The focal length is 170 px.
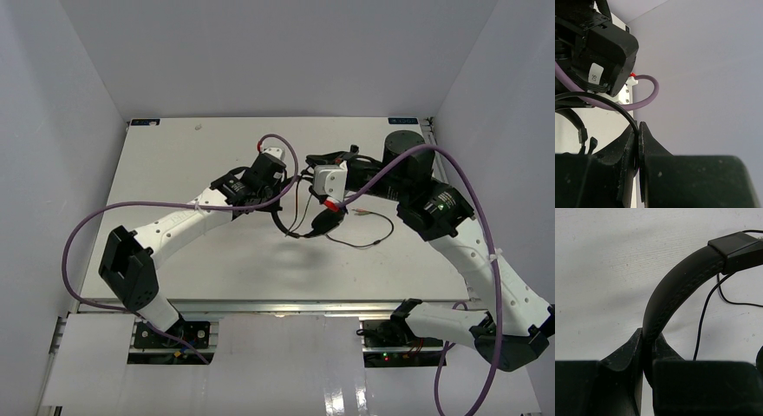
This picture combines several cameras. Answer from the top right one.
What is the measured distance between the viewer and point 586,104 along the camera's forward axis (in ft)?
0.854

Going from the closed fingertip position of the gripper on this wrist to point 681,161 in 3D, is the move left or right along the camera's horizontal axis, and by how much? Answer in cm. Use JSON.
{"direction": "right", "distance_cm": 2.3}

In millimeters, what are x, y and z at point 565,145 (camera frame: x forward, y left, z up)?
(489, 282, -125)

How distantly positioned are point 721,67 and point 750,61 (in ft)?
0.317

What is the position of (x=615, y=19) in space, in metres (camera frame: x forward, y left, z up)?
(0.834, 0.218, 0.421)

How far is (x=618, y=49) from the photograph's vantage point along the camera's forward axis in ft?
0.533

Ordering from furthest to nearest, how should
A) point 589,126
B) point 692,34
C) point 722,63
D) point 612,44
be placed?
1. point 692,34
2. point 722,63
3. point 589,126
4. point 612,44

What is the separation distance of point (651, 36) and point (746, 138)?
2.041 feet

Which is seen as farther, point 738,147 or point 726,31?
point 726,31

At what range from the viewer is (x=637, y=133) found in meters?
0.112

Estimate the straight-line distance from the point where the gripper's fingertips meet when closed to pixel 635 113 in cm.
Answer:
68.5

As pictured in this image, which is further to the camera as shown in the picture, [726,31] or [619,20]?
[619,20]

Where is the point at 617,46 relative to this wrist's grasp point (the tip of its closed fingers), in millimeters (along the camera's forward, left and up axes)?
(13, 21, 74)

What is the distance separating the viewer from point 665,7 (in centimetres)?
83.8

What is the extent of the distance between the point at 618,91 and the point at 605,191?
177mm

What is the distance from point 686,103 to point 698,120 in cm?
9.0

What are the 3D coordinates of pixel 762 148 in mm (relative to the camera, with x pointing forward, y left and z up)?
(556, -325, -142)

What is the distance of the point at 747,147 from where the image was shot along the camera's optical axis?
577 mm

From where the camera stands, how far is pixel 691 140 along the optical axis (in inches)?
26.47

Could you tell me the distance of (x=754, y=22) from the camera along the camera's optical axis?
632 millimetres

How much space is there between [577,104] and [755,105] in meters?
0.557

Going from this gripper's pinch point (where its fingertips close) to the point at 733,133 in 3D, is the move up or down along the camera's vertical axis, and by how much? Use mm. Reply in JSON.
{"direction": "down", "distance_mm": 83}

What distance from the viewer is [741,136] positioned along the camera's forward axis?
0.592 metres

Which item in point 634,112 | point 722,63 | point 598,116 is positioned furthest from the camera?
point 634,112

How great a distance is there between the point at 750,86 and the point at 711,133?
211 millimetres

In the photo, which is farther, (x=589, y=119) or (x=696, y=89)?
(x=696, y=89)

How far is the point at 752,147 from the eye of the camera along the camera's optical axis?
570 mm
